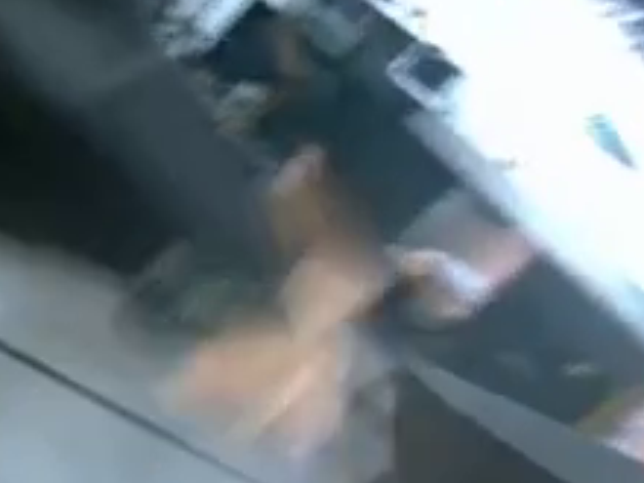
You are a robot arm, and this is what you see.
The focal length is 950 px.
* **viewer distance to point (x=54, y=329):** 3.61 m
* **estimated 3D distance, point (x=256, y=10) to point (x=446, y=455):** 4.84 m
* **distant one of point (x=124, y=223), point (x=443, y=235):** point (x=443, y=235)
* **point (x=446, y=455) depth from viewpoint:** 0.10 m
